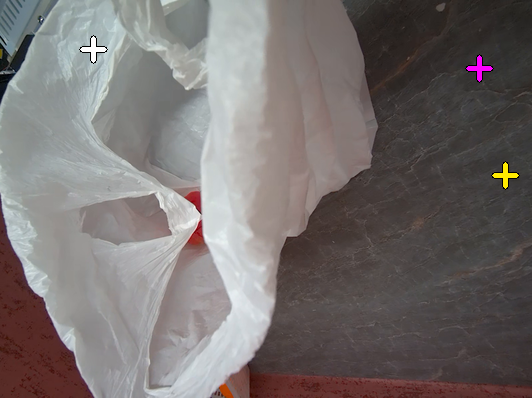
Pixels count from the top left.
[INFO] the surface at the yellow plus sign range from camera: 26 centimeters.
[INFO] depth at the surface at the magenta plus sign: 22 centimeters.
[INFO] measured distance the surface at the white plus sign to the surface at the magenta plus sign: 32 centimeters.
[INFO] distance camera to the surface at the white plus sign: 15 centimeters.
